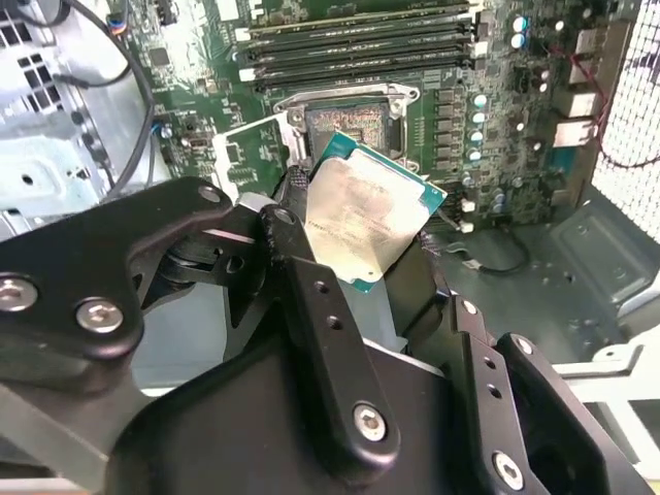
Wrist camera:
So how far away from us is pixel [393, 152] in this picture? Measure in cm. 30.5
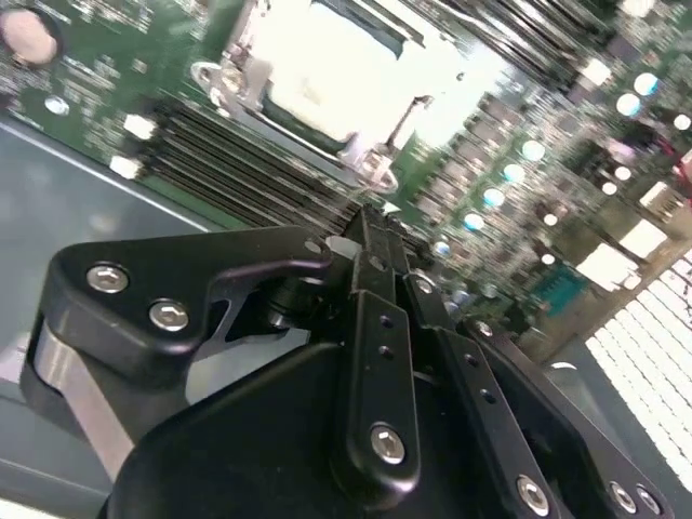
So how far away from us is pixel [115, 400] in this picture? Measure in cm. 6.4
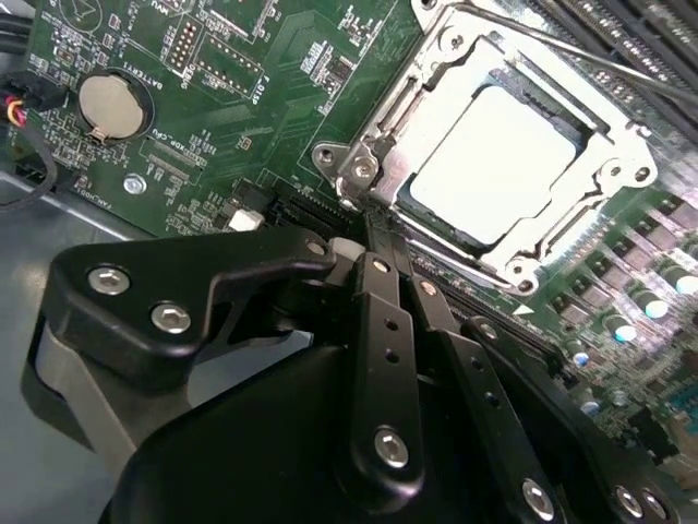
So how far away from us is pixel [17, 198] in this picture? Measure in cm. 14.4
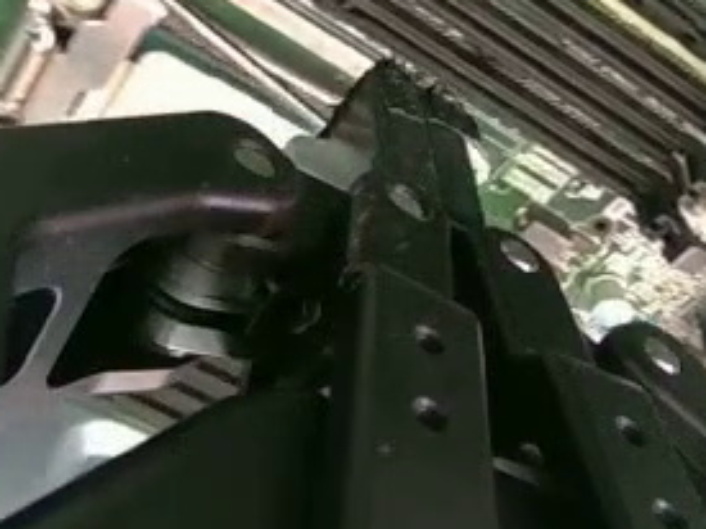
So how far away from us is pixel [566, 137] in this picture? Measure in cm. 19.4
